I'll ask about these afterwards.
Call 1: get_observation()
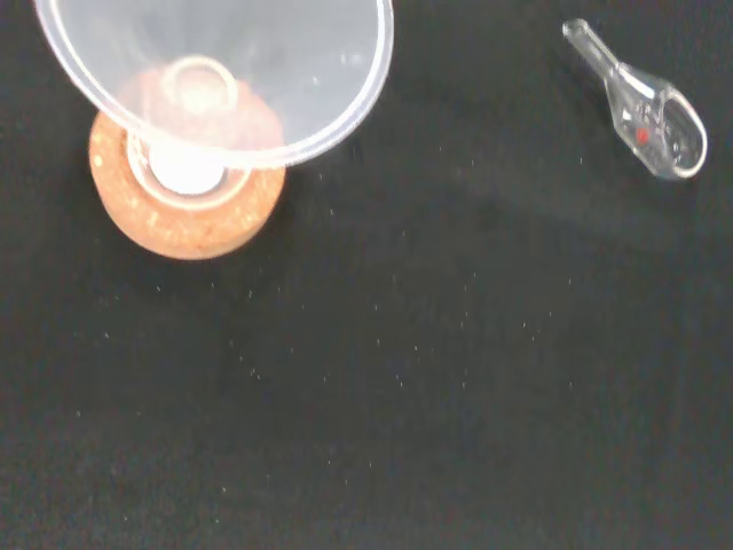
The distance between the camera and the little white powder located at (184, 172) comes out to 0.293m.
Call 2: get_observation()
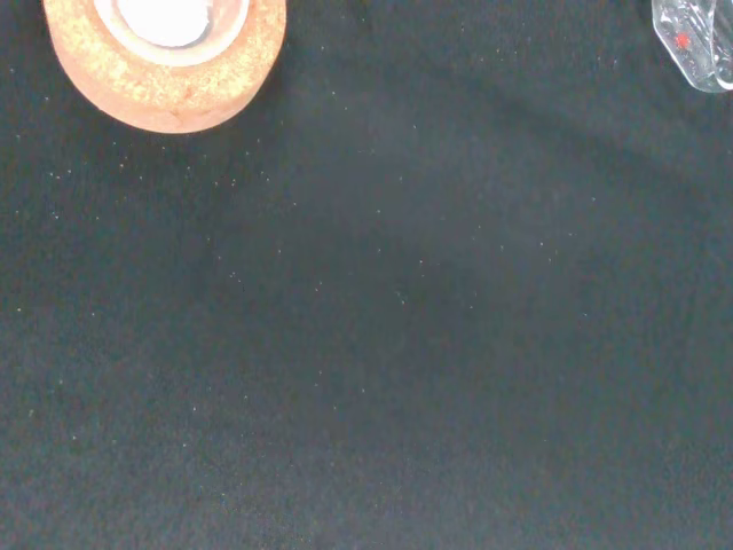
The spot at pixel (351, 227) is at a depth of 0.281m.
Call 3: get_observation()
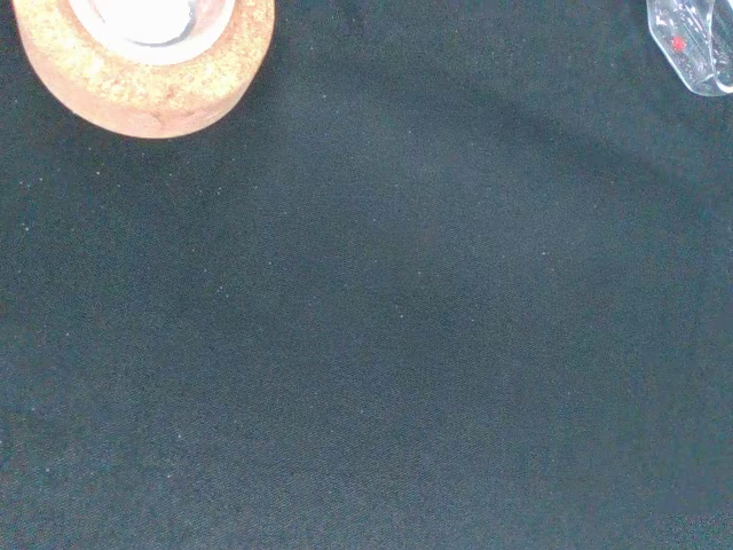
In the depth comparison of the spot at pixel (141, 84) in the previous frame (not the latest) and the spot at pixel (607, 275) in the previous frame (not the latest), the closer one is the spot at pixel (141, 84) in the previous frame (not the latest).
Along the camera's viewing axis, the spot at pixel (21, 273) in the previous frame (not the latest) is 0.237m out.
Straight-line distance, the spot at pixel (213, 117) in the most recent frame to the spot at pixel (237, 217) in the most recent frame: 0.035m.
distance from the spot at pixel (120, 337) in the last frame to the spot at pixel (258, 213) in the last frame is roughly 0.063m
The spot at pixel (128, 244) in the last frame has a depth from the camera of 0.234m.
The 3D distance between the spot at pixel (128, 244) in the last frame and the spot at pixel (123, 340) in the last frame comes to 0.032m.
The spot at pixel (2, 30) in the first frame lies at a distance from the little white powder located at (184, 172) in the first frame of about 0.105m.
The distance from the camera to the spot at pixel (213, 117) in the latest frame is 0.240m.
